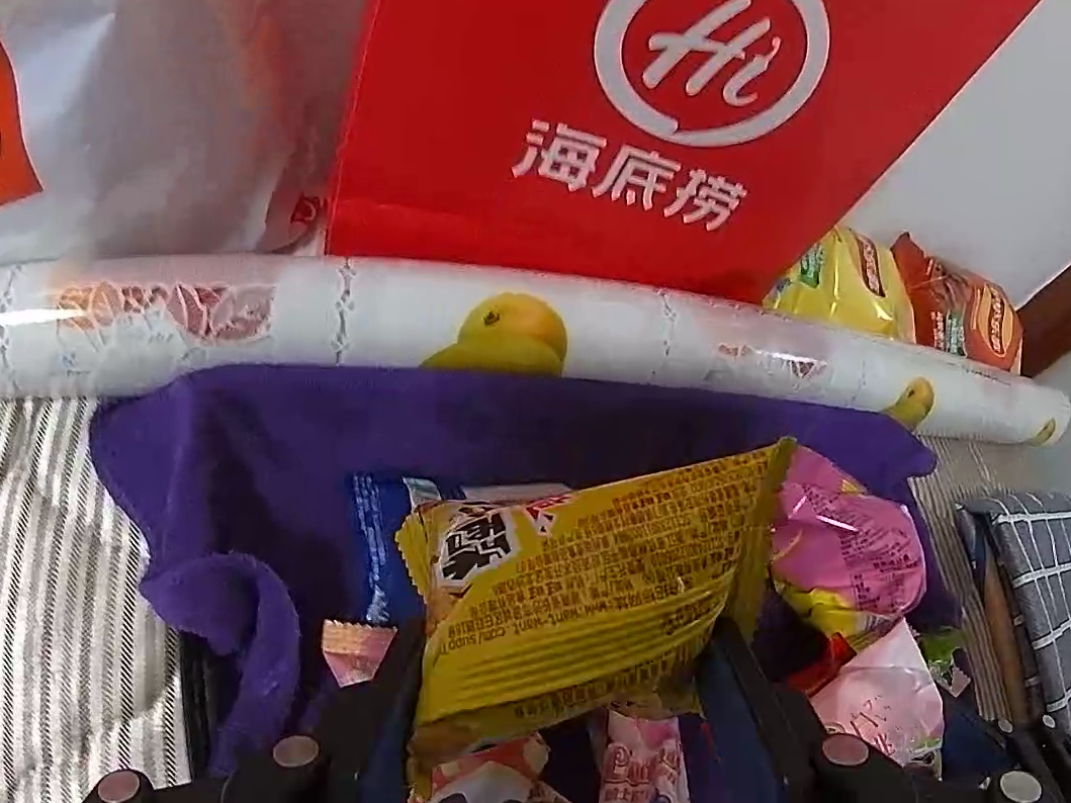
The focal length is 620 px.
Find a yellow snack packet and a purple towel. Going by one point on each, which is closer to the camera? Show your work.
Yellow snack packet: pixel (569, 603), depth ≈ 9.8 cm
Purple towel: pixel (233, 466), depth ≈ 17.5 cm
Comparison: 9.8 < 17.5
Closer: yellow snack packet
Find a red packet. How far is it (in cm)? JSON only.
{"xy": [671, 9], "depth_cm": 15.6}
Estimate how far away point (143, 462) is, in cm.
16.8
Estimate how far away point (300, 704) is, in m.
0.168
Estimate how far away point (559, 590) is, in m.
0.099
